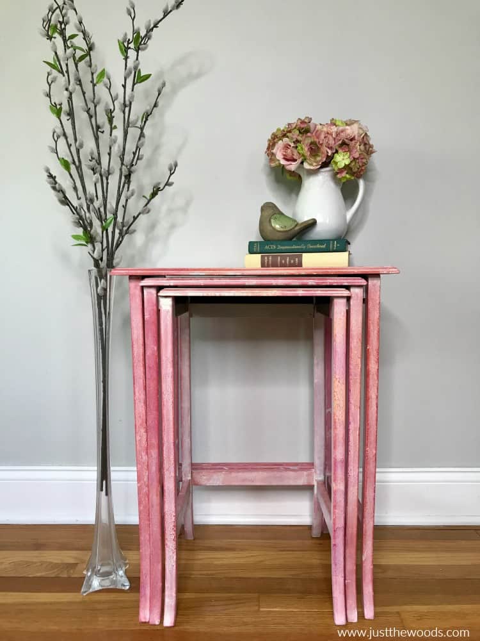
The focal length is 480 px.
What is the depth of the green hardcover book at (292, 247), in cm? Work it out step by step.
Edge pixels: (247, 248), (348, 245)
True size ≈ 23.7 cm
Size in pixels = √((348 − 247)² + (248 − 245)²) = 101 px
Distance from the camera = focal length × true size ÷ size in pixels = 480 × 23.7 ÷ 101 = 112.6 cm
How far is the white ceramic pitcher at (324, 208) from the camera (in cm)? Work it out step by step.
Edge pixels: (329, 167), (329, 239)
True size ≈ 18.9 cm
Size in pixels = 239 − 167 = 72 px
Distance from the camera = focal length × true size ÷ size in pixels = 480 × 18.9 ÷ 72 = 126.0 cm
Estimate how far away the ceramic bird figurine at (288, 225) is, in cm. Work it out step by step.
Edge pixels: (258, 221), (316, 221)
True size ≈ 14.6 cm
Size in pixels = 316 − 258 = 58 px
Distance from the camera = focal length × true size ÷ size in pixels = 480 × 14.6 ÷ 58 = 120.8 cm
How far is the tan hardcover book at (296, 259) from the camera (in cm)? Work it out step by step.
Edge pixels: (244, 261), (349, 259)
True size ≈ 24.2 cm
Size in pixels = √((349 − 244)² + (261 − 259)²) = 105 px
Distance from the camera = focal length × true size ÷ size in pixels = 480 × 24.2 ÷ 105 = 110.6 cm
